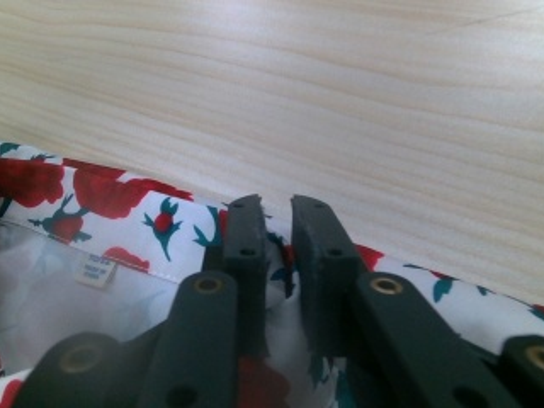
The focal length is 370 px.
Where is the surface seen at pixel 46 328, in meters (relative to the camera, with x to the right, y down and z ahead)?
(-0.071, 0.040, 0.111)

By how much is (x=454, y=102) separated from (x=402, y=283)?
0.106 meters

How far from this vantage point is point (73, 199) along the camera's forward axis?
12.6 cm

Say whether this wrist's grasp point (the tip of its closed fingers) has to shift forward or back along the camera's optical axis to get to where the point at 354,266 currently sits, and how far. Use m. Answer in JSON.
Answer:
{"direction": "back", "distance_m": 0.037}

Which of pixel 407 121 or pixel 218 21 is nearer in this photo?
pixel 407 121

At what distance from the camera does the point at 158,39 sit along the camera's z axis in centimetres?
19.1

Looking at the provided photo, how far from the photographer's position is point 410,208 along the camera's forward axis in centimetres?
13.5

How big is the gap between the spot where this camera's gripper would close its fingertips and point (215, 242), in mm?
22

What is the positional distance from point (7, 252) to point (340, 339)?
12.9cm

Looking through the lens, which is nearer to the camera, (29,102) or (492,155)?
(492,155)

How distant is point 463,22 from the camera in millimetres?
168

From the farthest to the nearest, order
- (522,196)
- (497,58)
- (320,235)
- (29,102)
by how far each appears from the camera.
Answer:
(29,102) → (497,58) → (522,196) → (320,235)

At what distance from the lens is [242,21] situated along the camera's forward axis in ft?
0.619

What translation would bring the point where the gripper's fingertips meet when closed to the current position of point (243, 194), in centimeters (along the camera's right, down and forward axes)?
(-1.1, -1.0, 3.2)

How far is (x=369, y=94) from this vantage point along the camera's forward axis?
158 mm

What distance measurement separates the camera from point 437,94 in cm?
15.4

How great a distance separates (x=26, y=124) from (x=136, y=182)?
0.107 m

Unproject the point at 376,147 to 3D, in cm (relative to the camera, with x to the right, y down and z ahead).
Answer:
(4.0, -2.2, 14.7)

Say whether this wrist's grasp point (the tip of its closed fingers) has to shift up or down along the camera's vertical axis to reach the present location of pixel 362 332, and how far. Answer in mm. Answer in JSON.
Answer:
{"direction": "down", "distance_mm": 17}

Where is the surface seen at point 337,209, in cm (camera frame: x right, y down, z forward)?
(2.4, 0.2, 13.7)

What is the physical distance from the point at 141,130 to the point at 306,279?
11.9 centimetres

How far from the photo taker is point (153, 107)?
17.1 centimetres

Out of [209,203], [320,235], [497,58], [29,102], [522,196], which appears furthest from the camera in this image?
[29,102]

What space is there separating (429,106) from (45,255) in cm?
15.8

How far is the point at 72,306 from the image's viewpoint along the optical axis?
0.365 ft

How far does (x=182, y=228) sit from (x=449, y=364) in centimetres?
7.2
